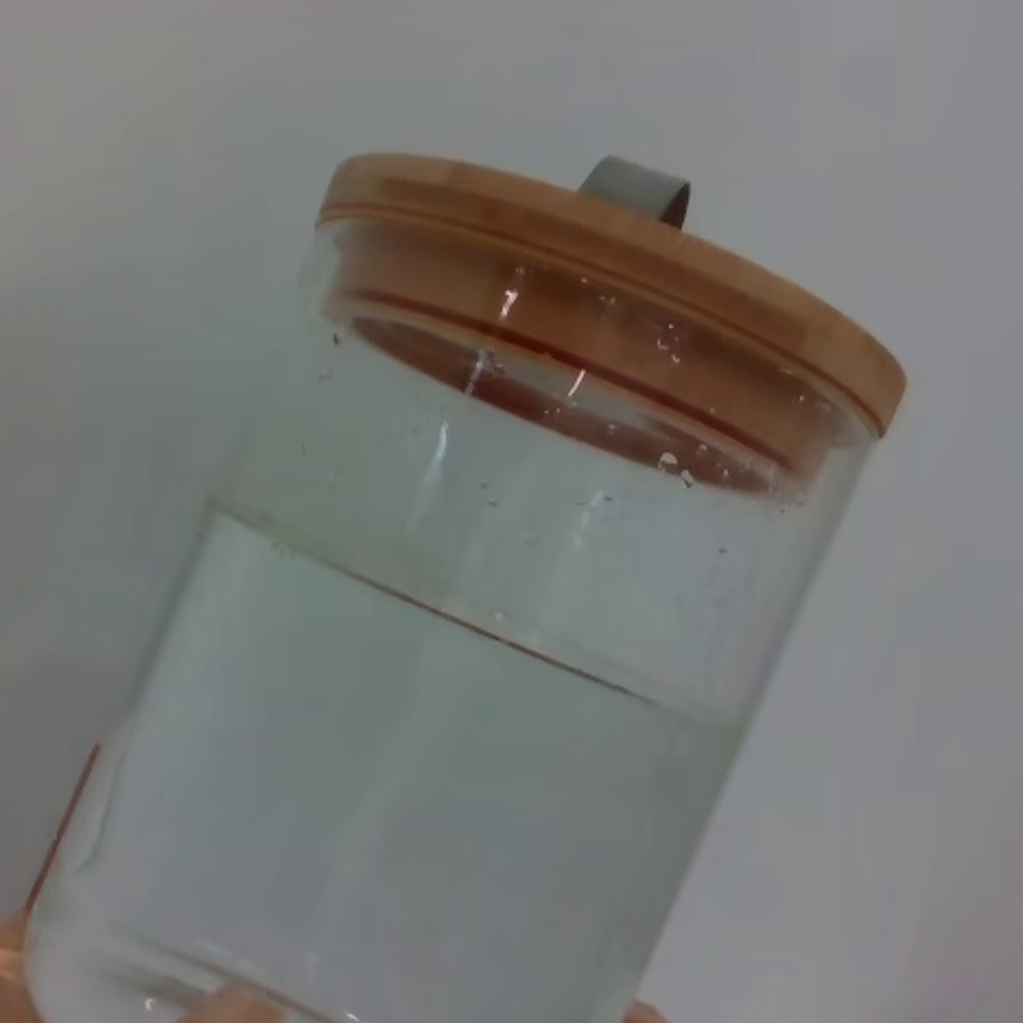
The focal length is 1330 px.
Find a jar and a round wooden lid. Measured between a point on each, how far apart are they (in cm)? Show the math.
Jar: pixel (523, 519), depth ≈ 26.4 cm
Round wooden lid: pixel (567, 230), depth ≈ 25.5 cm
Gap across the image ≈ 5.5 cm
Depth gap = 26.4 - 25.5 = 0.9 cm
Total distance = √(gap across the image² + depth gap²) = √(5.5² + 0.9²) = 5.6 cm
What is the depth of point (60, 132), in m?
0.377
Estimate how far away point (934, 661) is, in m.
0.686
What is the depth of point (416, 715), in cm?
26.8
